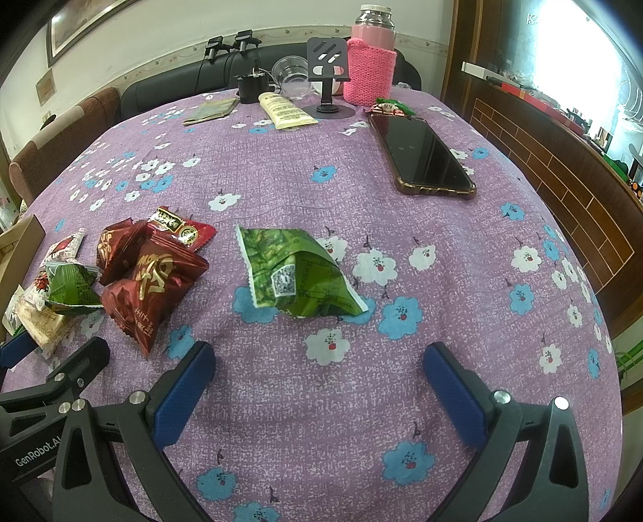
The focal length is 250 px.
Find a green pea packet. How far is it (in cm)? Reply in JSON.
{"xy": [293, 273], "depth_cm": 9.9}
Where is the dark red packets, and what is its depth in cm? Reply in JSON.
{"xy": [152, 277], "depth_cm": 10.4}
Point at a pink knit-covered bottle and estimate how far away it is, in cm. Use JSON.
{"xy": [371, 68], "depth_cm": 26.5}
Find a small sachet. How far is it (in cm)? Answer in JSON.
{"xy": [185, 229], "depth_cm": 14.8}
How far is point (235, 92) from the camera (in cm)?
41.5
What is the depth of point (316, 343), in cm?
11.4
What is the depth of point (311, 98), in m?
0.35
